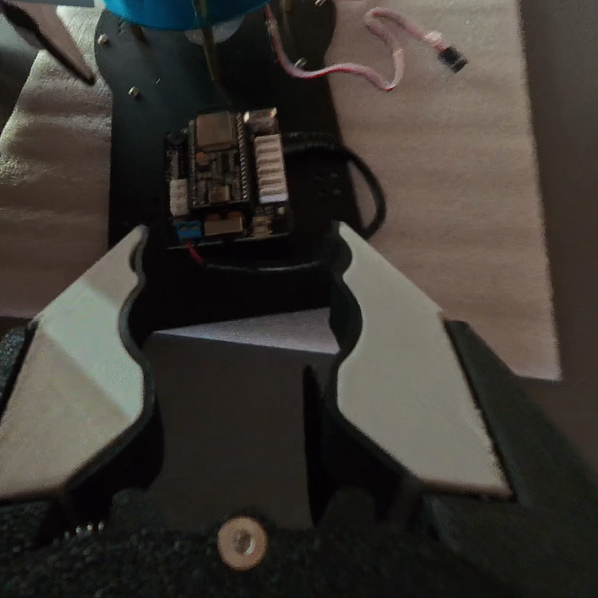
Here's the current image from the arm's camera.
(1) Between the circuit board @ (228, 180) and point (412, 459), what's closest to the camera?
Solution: point (412, 459)
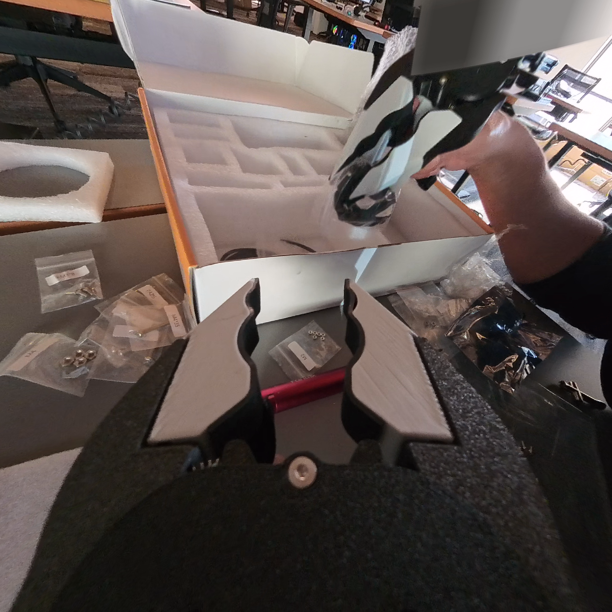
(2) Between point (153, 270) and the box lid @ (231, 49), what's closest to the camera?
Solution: point (153, 270)
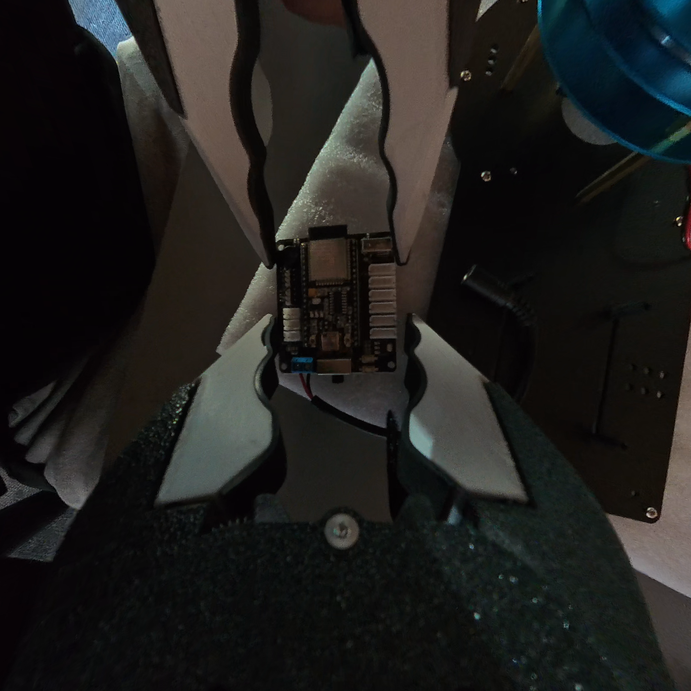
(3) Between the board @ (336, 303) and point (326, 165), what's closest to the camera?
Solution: the board @ (336, 303)
